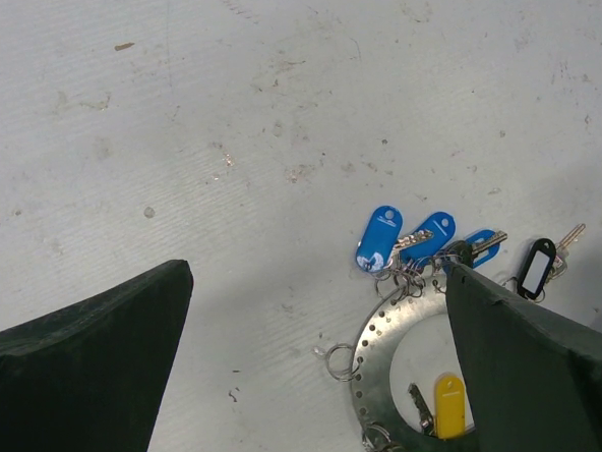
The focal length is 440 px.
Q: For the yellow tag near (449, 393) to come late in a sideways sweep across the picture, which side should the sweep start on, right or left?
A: Left.
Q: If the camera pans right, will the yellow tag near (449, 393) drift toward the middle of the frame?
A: Yes.
